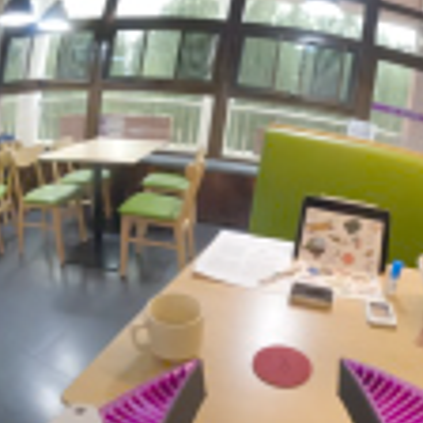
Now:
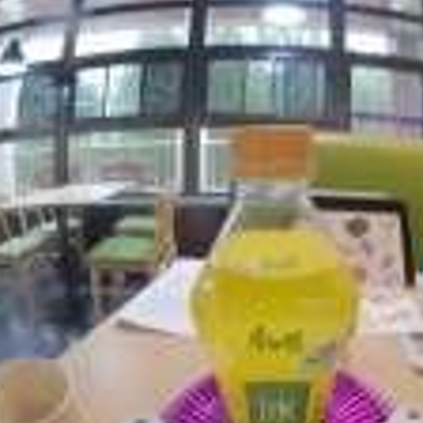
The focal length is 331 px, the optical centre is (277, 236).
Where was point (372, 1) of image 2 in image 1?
[406, 1]
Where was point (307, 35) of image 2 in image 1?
[340, 25]
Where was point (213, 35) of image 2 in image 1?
[251, 13]
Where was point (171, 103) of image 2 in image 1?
[205, 71]
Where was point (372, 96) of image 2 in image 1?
[394, 90]
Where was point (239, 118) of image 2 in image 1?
[268, 94]
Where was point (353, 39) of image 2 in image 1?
[383, 35]
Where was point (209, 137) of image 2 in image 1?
[235, 105]
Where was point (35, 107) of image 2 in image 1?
[72, 61]
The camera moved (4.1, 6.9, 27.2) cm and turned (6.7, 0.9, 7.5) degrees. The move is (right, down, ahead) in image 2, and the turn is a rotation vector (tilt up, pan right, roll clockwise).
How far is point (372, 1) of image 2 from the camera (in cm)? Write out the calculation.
Match in image 1: (406, 1)
Lens distortion: too large to triangulate
Depth ~ 244.1 cm
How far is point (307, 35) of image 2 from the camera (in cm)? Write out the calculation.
Match in image 1: (340, 25)
Lens distortion: too large to triangulate
Depth ~ 257.5 cm
